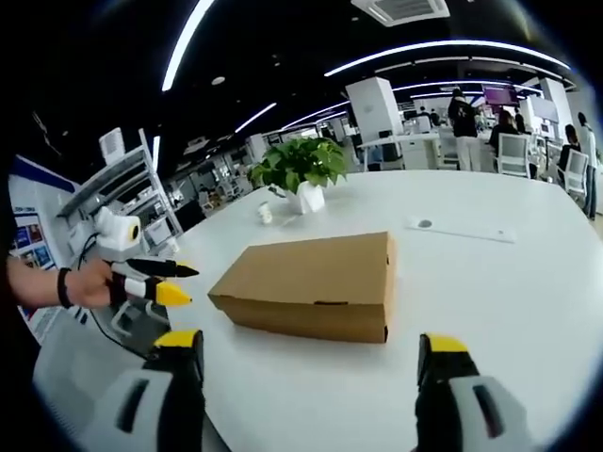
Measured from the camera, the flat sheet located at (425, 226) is forty-four centimetres away.
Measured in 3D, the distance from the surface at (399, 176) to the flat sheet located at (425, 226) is fifty-two centimetres.
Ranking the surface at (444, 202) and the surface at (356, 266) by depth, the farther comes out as the surface at (444, 202).
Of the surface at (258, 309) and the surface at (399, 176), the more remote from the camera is the surface at (399, 176).
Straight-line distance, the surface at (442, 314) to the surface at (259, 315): twenty-eight centimetres.
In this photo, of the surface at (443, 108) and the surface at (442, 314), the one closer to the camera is the surface at (442, 314).
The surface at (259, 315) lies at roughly twenty-nine centimetres from the camera.
